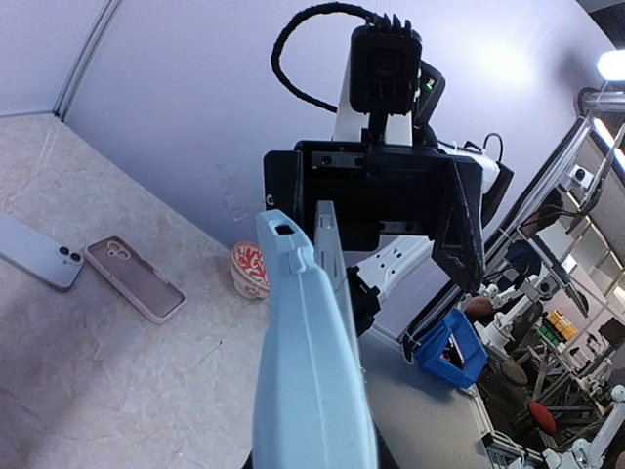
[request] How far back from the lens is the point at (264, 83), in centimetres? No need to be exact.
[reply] roughly 64 centimetres
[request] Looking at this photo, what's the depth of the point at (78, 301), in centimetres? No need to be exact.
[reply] roughly 33 centimetres
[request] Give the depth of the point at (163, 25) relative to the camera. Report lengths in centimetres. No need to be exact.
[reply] roughly 61 centimetres
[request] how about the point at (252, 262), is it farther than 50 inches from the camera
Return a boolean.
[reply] false
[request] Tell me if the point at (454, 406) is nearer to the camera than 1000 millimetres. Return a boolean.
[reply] true
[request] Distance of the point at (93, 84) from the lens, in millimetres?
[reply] roughly 655 millimetres
